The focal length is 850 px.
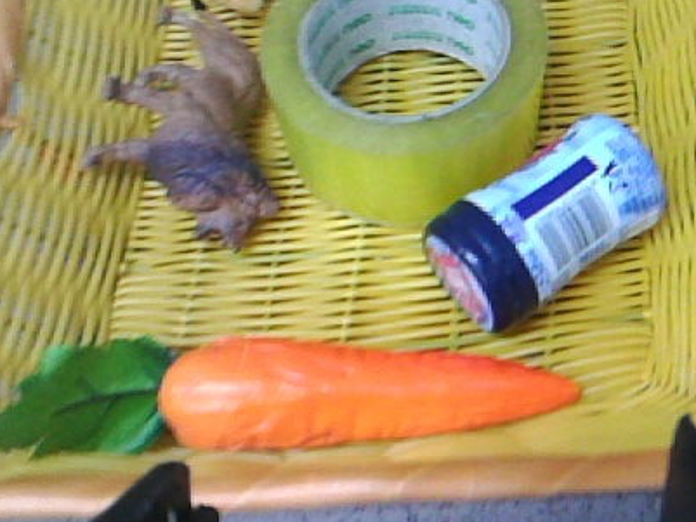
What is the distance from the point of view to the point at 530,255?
11.18 inches

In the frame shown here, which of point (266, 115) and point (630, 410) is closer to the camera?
point (630, 410)

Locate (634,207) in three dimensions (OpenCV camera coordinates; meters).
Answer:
(0.100, -0.019, 0.294)

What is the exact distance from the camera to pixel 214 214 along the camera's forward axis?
340 millimetres

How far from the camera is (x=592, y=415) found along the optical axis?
0.287 m

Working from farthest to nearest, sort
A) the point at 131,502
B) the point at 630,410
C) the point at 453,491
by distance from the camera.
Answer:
the point at 630,410
the point at 453,491
the point at 131,502

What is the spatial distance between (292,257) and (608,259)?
0.126m

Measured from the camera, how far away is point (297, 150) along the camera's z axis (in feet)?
1.109

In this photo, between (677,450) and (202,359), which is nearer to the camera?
(677,450)

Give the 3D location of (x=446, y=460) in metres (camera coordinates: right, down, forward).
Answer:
(0.028, 0.057, 0.242)

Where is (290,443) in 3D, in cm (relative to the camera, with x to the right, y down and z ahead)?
(-1.9, 5.9, 27.9)

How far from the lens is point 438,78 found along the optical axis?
0.384 m

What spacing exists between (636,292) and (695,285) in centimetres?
2.8

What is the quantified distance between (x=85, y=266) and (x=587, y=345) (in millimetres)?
195

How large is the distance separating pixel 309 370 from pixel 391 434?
0.035 meters

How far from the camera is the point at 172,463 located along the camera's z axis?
0.380 feet

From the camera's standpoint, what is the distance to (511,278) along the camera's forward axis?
284 mm

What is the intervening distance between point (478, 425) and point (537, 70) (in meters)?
0.133

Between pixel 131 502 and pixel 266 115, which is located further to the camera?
pixel 266 115

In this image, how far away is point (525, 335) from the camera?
314mm

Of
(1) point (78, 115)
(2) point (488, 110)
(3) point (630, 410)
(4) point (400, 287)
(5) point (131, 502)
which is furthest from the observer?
(1) point (78, 115)

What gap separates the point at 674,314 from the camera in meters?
0.298

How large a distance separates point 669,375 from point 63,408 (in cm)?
20.2
